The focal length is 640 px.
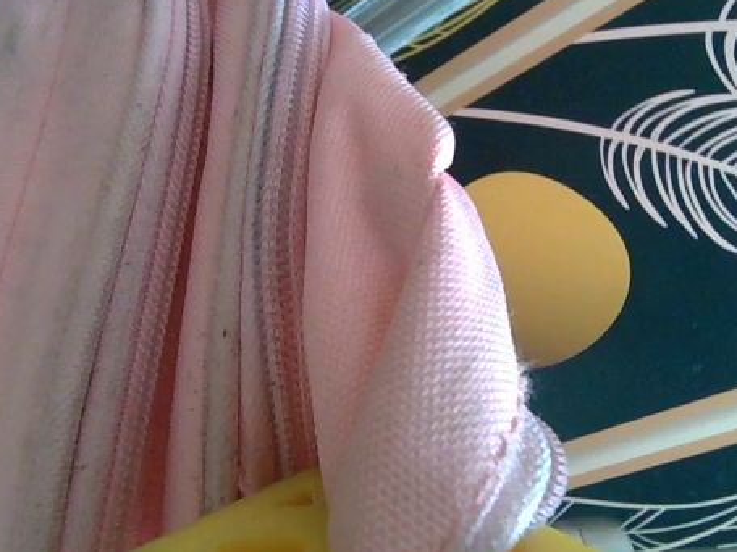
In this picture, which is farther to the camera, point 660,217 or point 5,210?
point 660,217

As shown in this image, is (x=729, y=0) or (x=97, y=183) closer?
(x=97, y=183)

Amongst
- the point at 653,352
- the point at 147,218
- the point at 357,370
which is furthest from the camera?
the point at 653,352

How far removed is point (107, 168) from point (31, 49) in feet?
0.113

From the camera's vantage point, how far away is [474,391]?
0.068 m

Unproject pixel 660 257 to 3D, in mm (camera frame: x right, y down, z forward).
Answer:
(237, -15, 527)

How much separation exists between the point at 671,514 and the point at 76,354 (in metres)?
0.582

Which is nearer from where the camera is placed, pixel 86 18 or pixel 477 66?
pixel 86 18

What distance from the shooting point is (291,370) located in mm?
88

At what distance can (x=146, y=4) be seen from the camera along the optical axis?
109 millimetres

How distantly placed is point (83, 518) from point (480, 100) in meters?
0.531

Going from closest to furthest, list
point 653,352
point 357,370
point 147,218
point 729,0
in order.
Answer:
point 357,370 < point 147,218 < point 729,0 < point 653,352

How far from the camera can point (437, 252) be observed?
78 mm

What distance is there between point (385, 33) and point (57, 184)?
514 millimetres

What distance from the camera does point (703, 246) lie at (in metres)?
0.513

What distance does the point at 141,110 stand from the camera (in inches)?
4.04

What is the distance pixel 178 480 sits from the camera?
8.9cm

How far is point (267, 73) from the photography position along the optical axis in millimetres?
100

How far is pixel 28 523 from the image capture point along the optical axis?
8.8 cm

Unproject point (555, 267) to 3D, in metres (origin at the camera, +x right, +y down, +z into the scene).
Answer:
(0.162, -0.008, 0.562)

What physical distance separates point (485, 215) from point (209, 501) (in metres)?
0.516

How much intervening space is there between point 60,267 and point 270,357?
3.8 cm

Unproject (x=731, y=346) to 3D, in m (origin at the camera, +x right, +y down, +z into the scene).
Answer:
(0.288, 0.056, 0.515)
